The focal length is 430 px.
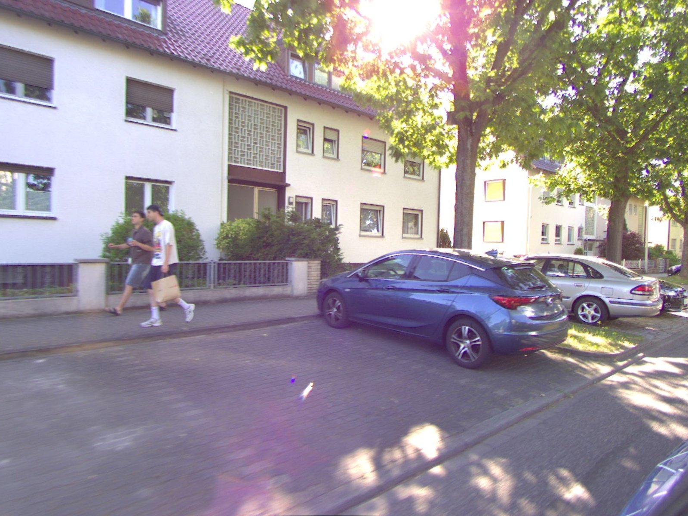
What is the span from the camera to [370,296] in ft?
22.4

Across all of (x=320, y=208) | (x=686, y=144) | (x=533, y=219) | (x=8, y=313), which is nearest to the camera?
(x=8, y=313)

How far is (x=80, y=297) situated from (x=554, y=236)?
3079cm

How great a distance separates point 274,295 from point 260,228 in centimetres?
267

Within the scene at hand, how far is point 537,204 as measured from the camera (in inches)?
1150

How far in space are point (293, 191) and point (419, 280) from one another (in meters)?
10.7

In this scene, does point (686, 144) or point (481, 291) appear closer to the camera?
point (481, 291)

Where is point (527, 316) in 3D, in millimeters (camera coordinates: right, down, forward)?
(2218, 680, 5248)

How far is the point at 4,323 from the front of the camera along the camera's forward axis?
20.4 ft

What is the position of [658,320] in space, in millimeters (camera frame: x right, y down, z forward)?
(7126, 1351, 9956)

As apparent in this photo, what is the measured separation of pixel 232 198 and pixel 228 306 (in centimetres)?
732

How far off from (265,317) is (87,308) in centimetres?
311

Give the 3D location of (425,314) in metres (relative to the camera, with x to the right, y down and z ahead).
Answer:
(1.13, 0.77, 6.03)

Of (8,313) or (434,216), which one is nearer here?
(8,313)

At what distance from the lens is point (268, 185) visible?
52.1 ft

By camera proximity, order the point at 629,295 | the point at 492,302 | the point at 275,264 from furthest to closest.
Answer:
the point at 275,264 → the point at 629,295 → the point at 492,302

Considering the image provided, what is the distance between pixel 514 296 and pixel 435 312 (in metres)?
1.04

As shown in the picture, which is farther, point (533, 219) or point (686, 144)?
point (533, 219)

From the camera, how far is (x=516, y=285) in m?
5.34

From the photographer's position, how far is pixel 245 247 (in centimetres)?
1269

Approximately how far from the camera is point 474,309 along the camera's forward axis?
5447mm

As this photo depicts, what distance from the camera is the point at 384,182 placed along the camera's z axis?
19.4m

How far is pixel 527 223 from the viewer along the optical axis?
28.6 metres
